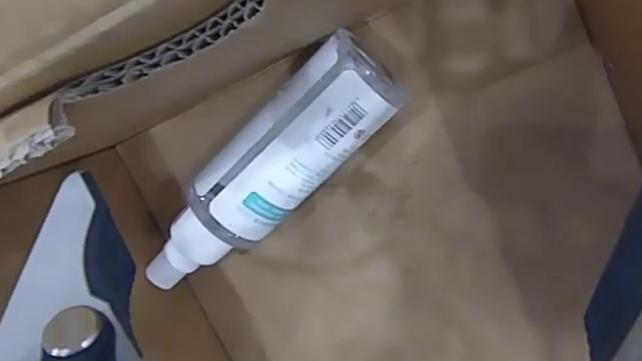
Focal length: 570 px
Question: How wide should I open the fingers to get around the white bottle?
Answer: approximately 0.035 metres

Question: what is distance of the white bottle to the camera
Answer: approximately 0.208 metres

